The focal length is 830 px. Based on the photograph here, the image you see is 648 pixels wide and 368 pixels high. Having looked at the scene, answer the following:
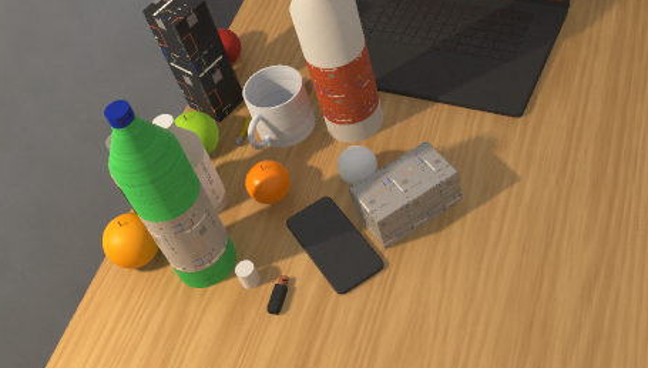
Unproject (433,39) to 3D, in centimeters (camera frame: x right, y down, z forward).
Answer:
(17.6, -23.3, 133.8)

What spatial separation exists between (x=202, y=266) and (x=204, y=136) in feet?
0.77

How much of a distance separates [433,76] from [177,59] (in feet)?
1.29

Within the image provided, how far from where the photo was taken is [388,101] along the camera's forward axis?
1.29 metres

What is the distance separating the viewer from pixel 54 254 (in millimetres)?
1585

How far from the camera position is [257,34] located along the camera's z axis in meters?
1.46

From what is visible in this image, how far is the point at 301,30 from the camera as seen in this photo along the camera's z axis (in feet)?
3.62

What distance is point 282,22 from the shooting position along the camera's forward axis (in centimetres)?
147.0

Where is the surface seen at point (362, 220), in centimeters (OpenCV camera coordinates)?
(5.3, 5.0, 115.1)

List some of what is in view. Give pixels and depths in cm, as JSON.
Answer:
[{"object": "box", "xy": [195, 53], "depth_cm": 124.1}, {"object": "ball", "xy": [356, 164], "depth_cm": 115.8}, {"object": "bottle", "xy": [168, 197], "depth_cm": 100.3}]

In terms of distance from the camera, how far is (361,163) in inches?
45.62

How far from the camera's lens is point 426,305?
3.456 feet

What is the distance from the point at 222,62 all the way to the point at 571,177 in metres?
0.55

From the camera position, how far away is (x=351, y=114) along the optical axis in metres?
1.21
